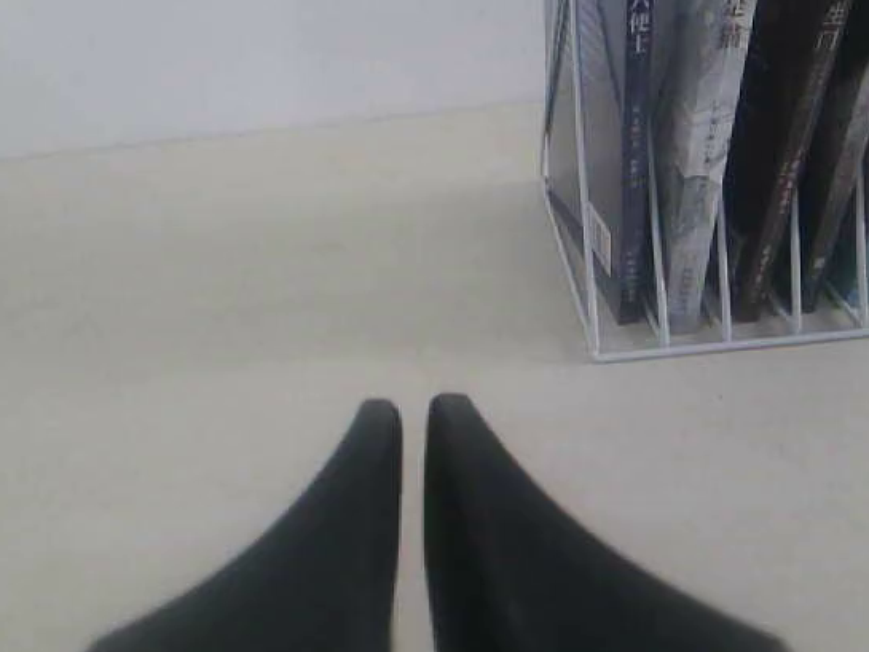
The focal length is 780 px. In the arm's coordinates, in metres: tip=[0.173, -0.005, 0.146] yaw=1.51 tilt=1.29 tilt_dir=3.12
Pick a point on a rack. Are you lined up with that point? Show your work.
Rack: at (735, 340)
Spot straight below the gripper: below the picture
Gap right in the picture: about 0.142 m
Gap up in the picture: about 0.223 m
Picture right, in the arm's axes = (cos(yaw), sin(yaw)) = (cos(1.51), sin(1.51)) = (0.061, 0.998)
Picture up, in the arm's axes = (-sin(yaw), cos(yaw)) = (-0.998, 0.061)
Move = gap right * picture right + gap up * picture up = 0.142 * (0.061, 0.998) + 0.223 * (-0.998, 0.061) = (-0.214, 0.155) m
Target = tip + move = (0.173, -0.005) + (-0.214, 0.155) = (-0.041, 0.150) m
Distance to move = sqrt((-0.214)^2 + 0.155^2) = 0.264 m
Lined up (within 0.02 m)? 0.264 >= 0.02, so no
